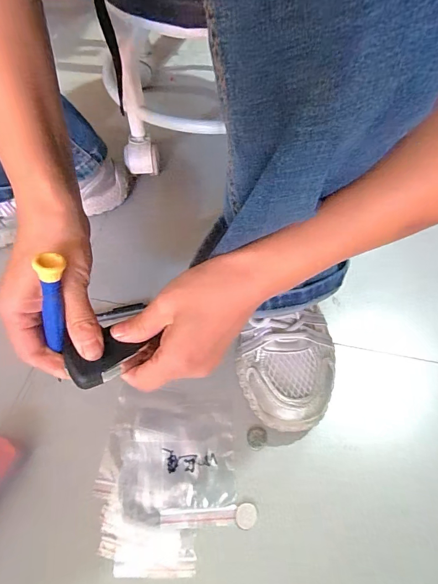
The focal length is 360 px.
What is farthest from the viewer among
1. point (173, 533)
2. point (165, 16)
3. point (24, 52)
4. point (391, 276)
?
point (391, 276)

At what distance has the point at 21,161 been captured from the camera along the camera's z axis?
226mm

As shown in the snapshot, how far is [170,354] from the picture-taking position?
22.9cm

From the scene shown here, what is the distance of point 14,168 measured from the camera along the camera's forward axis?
0.230 meters

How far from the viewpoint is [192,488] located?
32.9cm

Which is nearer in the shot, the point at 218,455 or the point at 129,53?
the point at 218,455

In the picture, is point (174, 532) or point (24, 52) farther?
point (174, 532)

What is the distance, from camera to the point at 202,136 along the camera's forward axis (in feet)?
1.778

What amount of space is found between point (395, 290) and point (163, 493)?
39.4cm

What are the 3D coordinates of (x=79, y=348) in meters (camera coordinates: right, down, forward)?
(-0.093, 0.038, 0.241)

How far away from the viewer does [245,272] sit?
0.746 feet

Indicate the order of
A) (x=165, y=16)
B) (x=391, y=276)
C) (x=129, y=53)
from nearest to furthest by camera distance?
(x=165, y=16), (x=129, y=53), (x=391, y=276)

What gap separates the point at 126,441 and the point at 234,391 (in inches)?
4.62

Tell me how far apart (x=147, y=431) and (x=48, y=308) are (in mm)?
184

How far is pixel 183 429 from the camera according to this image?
1.177ft

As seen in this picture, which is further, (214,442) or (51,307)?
(214,442)

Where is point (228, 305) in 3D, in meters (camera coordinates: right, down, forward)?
(0.006, 0.009, 0.231)

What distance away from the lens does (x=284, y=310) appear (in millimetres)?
326

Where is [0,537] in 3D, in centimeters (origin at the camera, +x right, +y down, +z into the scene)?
(-23.2, 26.1, 38.2)

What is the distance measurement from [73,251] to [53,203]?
32mm

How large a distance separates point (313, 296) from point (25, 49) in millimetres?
276

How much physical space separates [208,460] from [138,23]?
476 mm

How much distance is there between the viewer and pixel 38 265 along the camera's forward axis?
0.202 meters
